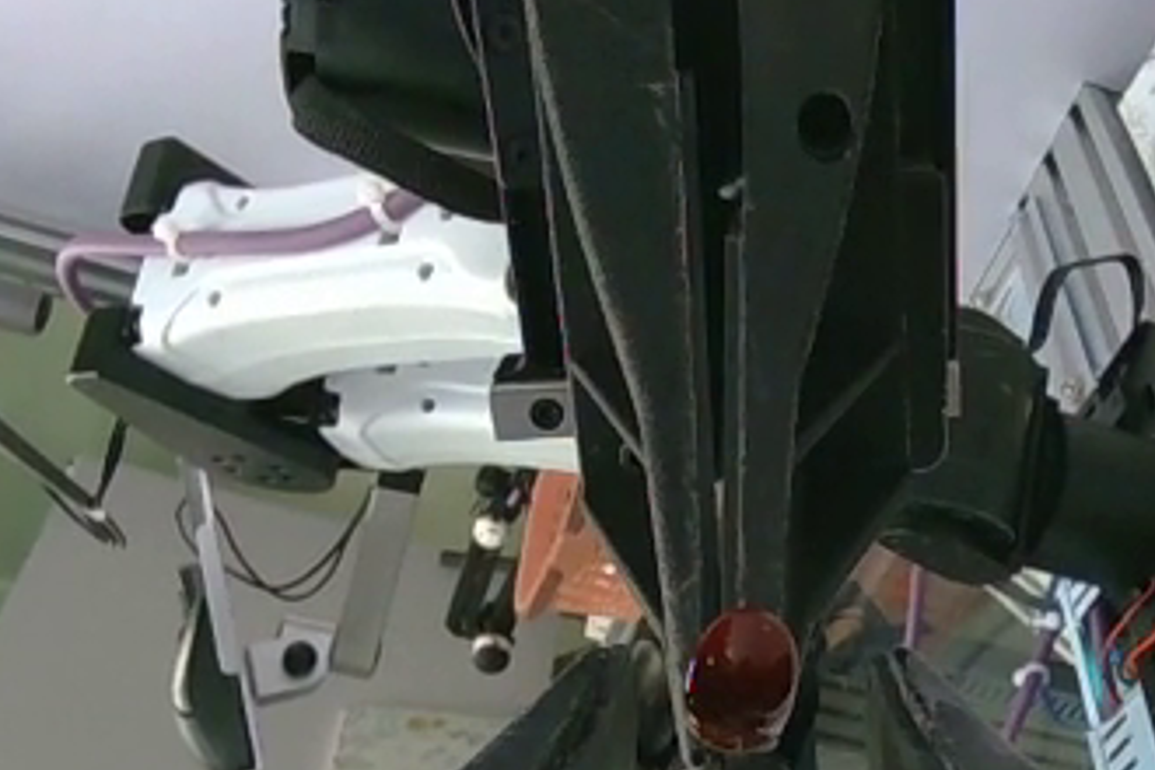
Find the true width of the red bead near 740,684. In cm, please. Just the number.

1.2

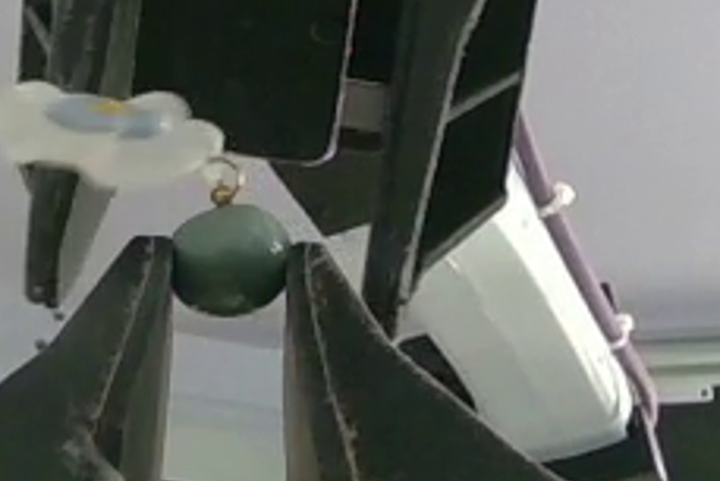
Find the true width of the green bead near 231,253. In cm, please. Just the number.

1.3

